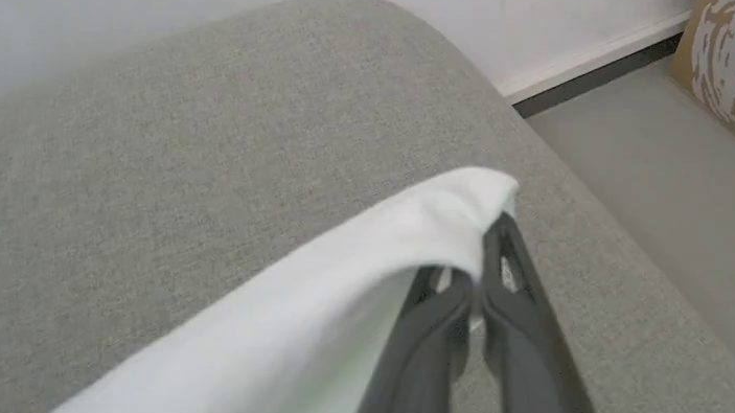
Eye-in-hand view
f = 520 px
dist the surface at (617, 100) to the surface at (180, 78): 58.6 cm
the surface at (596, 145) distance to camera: 64.5 cm
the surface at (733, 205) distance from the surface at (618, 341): 49.8 cm
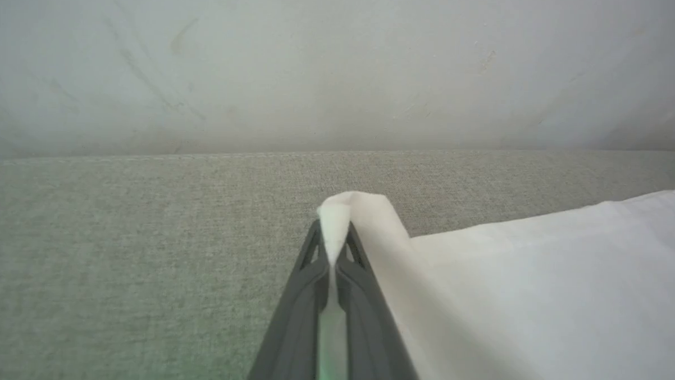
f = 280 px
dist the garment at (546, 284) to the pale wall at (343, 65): 19.4 cm
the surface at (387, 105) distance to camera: 25.5 cm
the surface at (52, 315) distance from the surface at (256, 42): 18.4 cm
